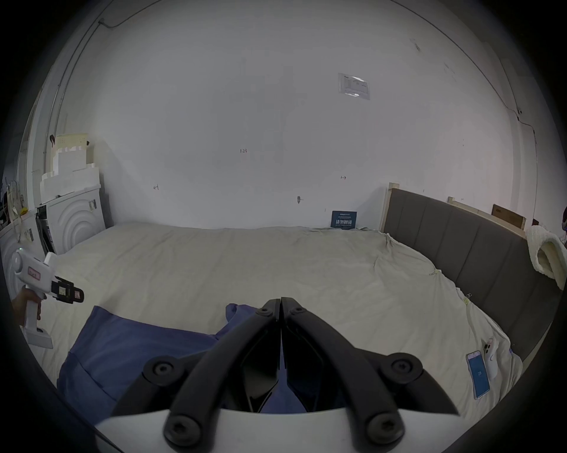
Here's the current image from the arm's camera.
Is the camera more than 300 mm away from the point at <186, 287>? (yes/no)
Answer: Yes.
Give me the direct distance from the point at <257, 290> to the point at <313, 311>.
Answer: Looks like 176 mm.
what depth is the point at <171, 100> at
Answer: Roughly 730 mm.
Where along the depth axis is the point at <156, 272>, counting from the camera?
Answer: Around 487 mm.
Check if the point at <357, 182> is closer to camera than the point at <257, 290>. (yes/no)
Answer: No.
